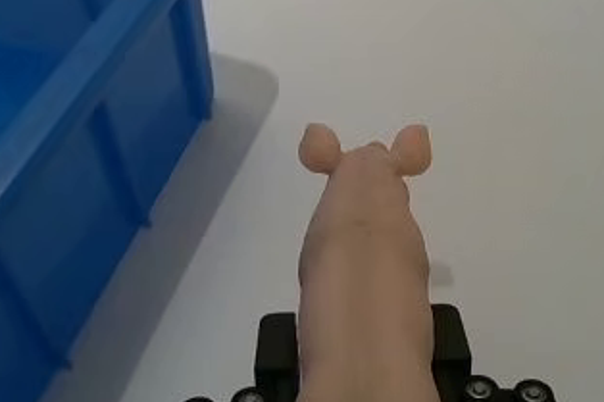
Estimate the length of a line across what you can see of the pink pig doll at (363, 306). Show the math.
Physical span ≈ 2.7 cm
Edges: (298, 310), (429, 304)
Span in the image = sqrt((429 - 298)^2 + (310 - 304)^2) = 131 px
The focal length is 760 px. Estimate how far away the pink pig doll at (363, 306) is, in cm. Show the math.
Distance = focal length * physical span / span in the image = 760 * 2.7 / 131 = 15.7 cm
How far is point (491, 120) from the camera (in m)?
0.256
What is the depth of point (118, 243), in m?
0.212
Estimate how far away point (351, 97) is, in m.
0.265
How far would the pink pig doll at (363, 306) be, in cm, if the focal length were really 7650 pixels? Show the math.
Distance = focal length * physical span / span in the image = 7650 * 2.7 / 131 = 157.7 cm
